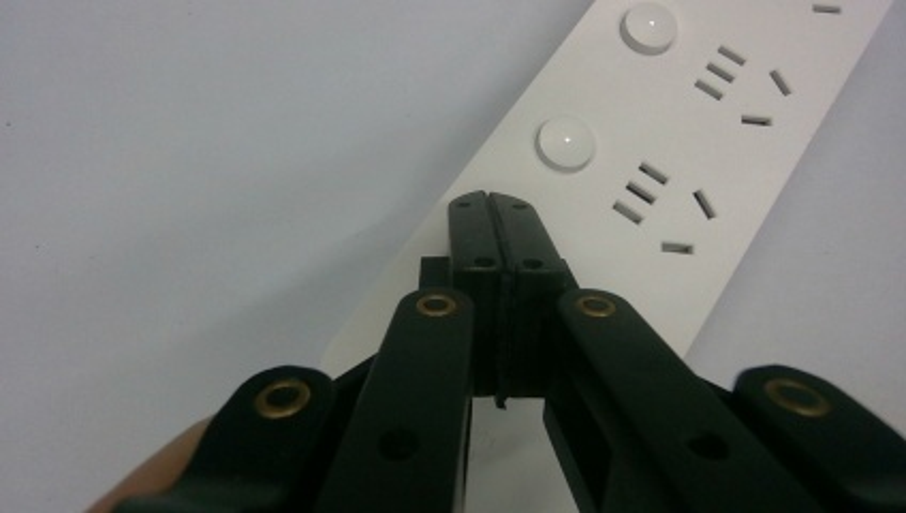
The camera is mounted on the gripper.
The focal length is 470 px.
Operator: If I drew a straight line from the power strip at (684, 129) to the round button at (567, 142), how long would it be? Roughly is fine.
Robot: 0.03 m
Operator: What distance is the power strip at (684, 129) from the camera at? Roughly is fine.
Robot: 0.12 m
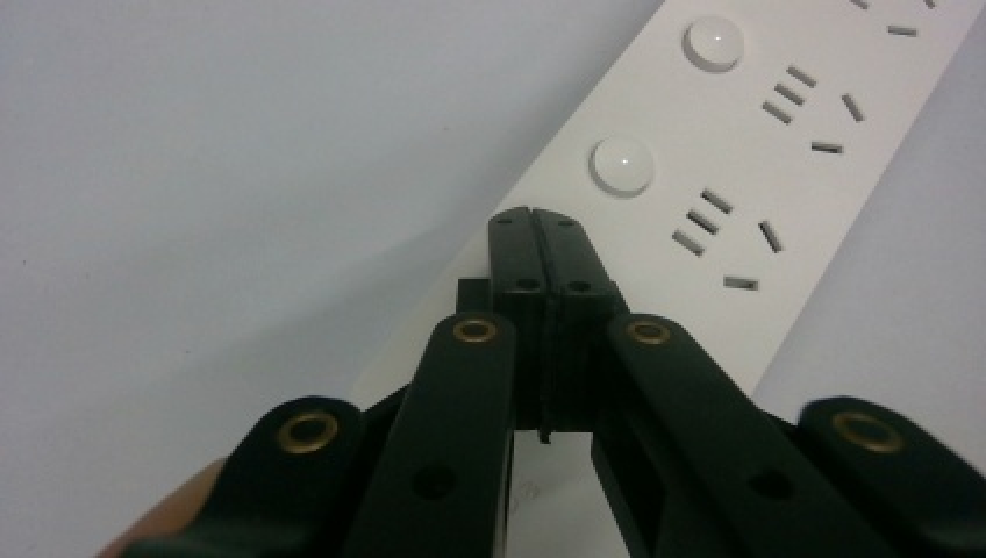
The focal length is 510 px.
Operator: What distance is the round white button at (626, 163) from the camera at? Roughly is fine.
Robot: 0.12 m
